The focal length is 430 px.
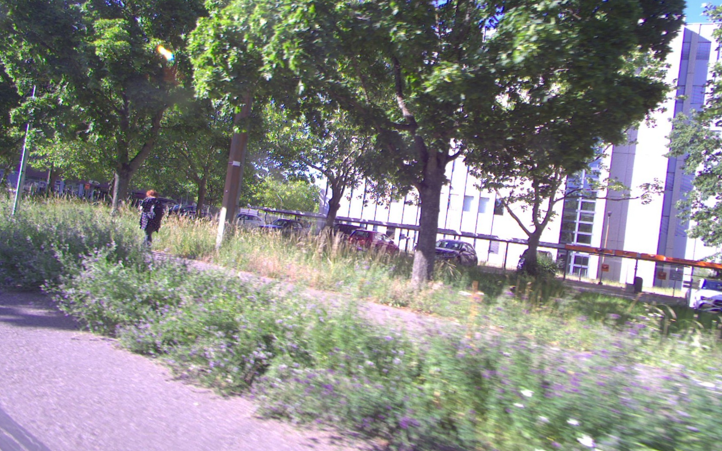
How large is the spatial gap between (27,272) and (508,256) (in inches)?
1841

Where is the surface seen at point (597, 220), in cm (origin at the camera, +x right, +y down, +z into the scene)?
(2405, -42, 4322)

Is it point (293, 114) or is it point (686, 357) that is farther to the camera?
point (293, 114)

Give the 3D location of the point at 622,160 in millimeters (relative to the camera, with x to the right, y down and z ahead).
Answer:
(27056, -6448, 43976)

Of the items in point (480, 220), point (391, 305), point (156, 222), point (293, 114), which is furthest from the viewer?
point (480, 220)

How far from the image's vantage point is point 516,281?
1755cm

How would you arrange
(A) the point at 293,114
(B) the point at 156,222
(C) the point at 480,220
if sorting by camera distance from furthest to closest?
(C) the point at 480,220, (B) the point at 156,222, (A) the point at 293,114

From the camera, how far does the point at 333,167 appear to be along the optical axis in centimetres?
1731

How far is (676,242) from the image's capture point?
43445 millimetres

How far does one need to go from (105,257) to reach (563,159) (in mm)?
6923

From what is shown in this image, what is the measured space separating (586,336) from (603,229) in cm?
4355

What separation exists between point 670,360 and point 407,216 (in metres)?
47.4

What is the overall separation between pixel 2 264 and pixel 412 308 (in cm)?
634

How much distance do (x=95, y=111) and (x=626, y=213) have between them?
46505mm

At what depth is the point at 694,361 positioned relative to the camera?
592 cm

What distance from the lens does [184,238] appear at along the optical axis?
11363 mm

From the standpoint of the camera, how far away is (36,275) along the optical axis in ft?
18.3

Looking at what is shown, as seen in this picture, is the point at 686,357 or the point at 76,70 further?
the point at 76,70

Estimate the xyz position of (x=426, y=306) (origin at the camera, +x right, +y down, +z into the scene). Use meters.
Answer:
(1.20, 1.43, 7.83)

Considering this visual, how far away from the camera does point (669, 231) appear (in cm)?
4361

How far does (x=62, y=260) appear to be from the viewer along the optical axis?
550 cm

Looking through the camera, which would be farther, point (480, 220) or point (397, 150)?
point (480, 220)

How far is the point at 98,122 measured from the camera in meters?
13.7
